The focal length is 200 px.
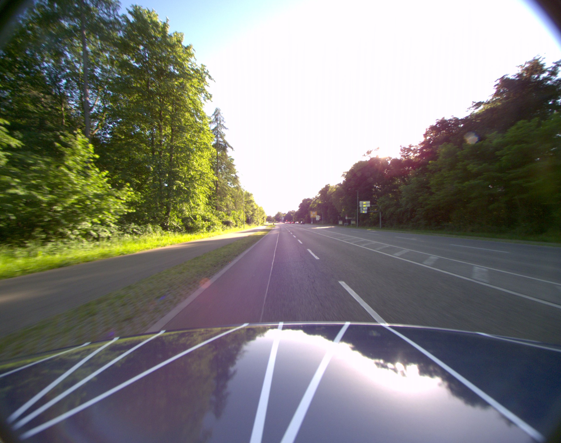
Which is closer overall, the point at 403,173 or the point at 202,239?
the point at 202,239

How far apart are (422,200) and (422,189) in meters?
2.24

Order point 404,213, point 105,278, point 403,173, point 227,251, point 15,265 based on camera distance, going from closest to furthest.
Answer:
1. point 105,278
2. point 15,265
3. point 227,251
4. point 404,213
5. point 403,173

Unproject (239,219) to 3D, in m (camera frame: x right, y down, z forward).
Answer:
(-8.84, -0.87, 41.07)

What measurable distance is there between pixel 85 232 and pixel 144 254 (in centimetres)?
266

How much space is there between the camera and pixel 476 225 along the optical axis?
19038mm

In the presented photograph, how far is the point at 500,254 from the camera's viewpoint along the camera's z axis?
28.9 feet

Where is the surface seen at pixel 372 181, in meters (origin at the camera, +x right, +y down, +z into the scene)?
(19.52, -9.05, 42.12)

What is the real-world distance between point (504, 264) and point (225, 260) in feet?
34.5

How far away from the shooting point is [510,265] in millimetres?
6788

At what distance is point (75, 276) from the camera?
632cm

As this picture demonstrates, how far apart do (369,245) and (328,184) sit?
231 feet

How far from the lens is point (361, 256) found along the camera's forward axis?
9.13m

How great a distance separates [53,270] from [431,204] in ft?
104

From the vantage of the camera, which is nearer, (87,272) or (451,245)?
(87,272)

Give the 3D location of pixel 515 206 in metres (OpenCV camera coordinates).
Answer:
(21.57, -1.59, 18.18)

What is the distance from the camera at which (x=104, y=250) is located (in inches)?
394

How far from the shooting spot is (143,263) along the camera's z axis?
331 inches

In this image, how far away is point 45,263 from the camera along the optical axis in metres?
6.92

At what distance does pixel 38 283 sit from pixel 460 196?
31.0 metres

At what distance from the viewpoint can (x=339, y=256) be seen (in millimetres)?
9241

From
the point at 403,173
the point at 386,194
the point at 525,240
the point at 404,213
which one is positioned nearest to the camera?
the point at 525,240

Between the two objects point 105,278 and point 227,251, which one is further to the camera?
point 227,251
